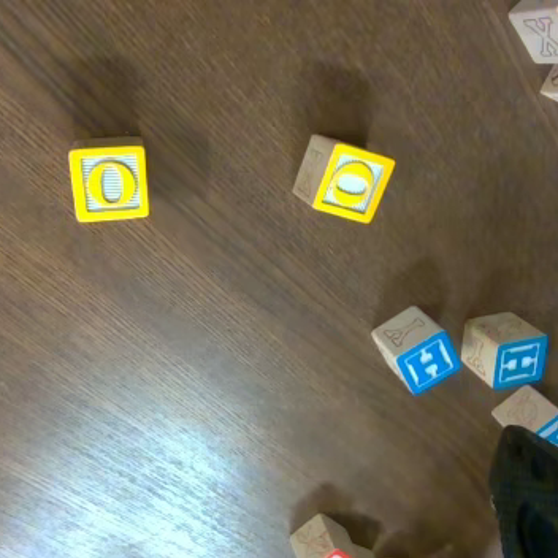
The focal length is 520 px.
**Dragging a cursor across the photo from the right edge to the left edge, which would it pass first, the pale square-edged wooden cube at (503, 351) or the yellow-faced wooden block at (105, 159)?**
the pale square-edged wooden cube

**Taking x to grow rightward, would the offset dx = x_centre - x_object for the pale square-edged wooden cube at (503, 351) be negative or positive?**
negative

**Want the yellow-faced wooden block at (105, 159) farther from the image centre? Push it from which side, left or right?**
right

